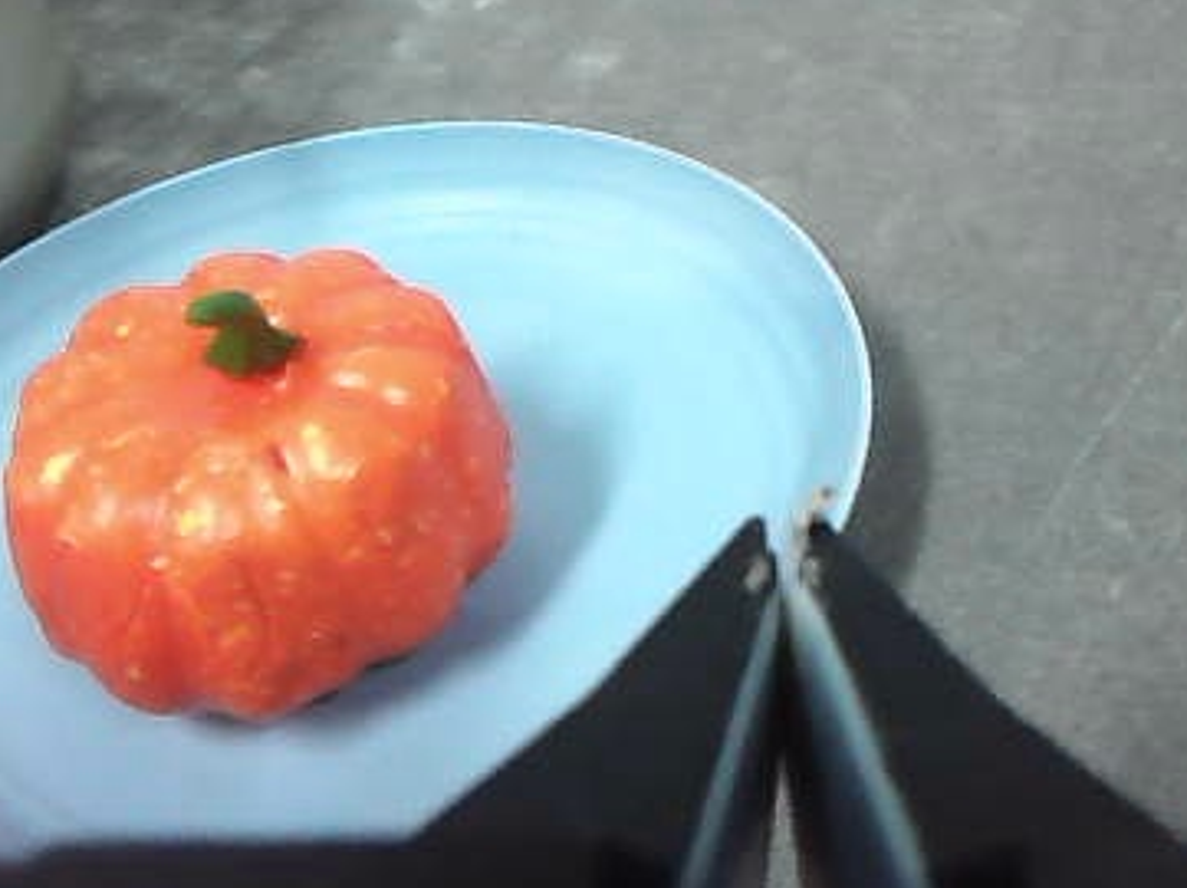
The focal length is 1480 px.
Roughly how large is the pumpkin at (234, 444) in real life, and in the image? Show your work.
Real size ≈ 7.4 cm
Edges: (156, 287), (351, 678)
Size in the image = √((351 - 156)² + (678 - 287)²) = 437 px
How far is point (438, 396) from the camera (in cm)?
23.8
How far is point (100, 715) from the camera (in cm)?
25.3
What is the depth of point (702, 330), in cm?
31.3
